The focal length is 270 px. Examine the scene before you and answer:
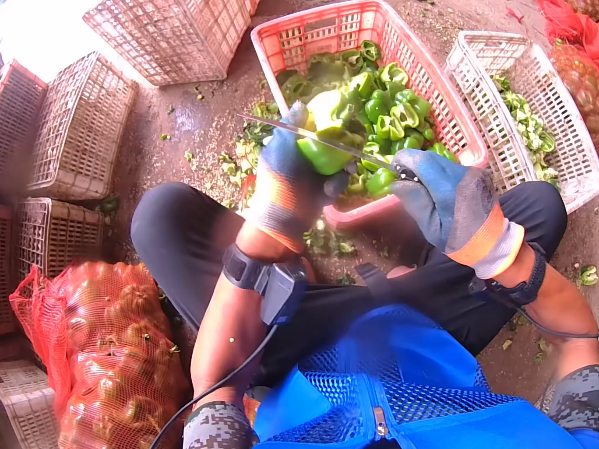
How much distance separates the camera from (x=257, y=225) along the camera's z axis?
244 millimetres

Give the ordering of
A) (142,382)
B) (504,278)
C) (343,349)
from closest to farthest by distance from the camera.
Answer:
(504,278), (343,349), (142,382)

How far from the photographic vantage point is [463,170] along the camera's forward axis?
213 millimetres

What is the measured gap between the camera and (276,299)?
0.805 ft

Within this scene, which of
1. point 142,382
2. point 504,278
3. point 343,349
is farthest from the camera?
point 142,382

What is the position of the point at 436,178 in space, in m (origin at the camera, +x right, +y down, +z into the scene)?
(0.117, -0.041, 0.210)

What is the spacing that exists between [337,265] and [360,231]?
0.111 meters

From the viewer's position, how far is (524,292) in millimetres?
206

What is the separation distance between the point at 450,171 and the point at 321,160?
0.119 meters

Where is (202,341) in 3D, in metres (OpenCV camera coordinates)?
(-0.119, 0.137, 0.286)

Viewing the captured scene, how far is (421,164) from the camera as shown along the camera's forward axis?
21.6 cm

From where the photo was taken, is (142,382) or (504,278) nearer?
(504,278)

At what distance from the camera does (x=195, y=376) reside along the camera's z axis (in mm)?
290

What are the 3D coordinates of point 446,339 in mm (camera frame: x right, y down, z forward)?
(222, 178, 342)

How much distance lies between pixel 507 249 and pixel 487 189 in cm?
6.3

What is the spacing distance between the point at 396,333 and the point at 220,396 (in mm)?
257

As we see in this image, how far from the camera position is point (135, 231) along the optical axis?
301 millimetres

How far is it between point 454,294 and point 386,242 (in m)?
0.359

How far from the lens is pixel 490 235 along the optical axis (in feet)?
0.675

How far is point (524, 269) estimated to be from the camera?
0.206 meters

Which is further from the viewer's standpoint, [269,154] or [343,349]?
[343,349]

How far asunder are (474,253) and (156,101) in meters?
1.063
